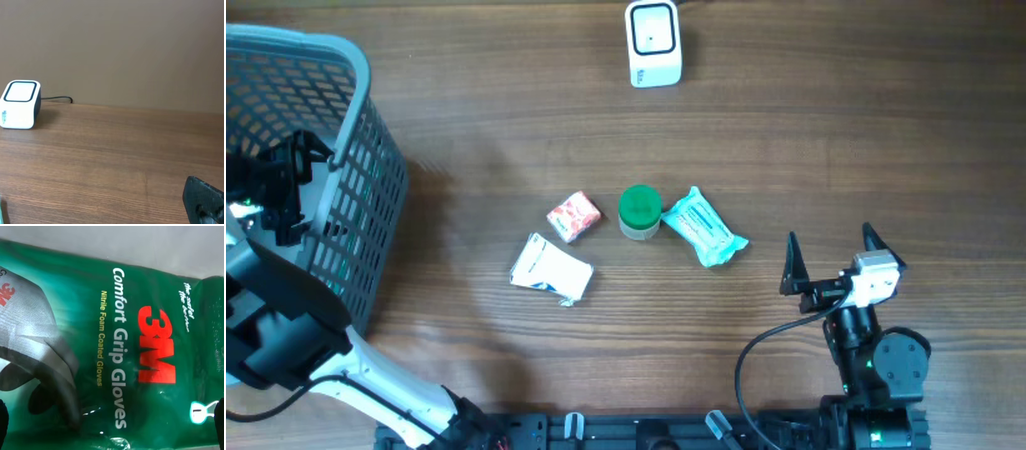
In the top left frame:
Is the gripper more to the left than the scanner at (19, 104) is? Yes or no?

No.

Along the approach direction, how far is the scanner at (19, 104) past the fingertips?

Around 37.0 centimetres.

